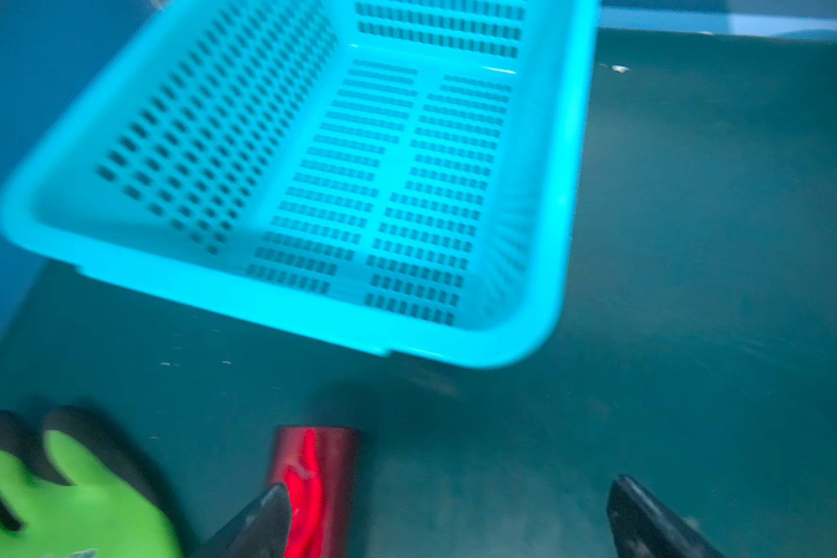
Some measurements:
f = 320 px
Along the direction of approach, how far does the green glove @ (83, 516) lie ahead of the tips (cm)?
Roughly 5.5 cm.

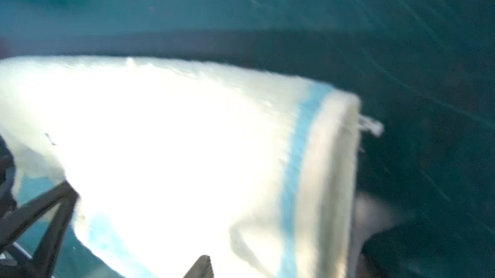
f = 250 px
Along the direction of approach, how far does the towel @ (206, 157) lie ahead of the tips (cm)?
Roughly 1.6 cm.

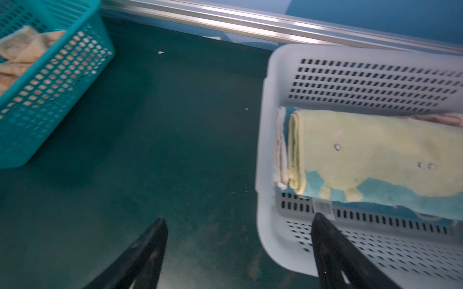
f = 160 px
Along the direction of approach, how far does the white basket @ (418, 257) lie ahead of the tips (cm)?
Roughly 4.3 cm.

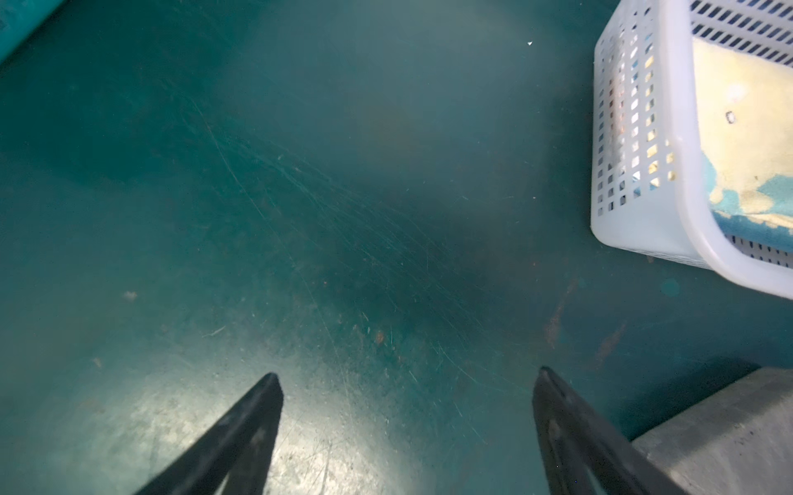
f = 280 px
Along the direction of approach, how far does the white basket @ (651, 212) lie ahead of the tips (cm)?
Roughly 9.6 cm.

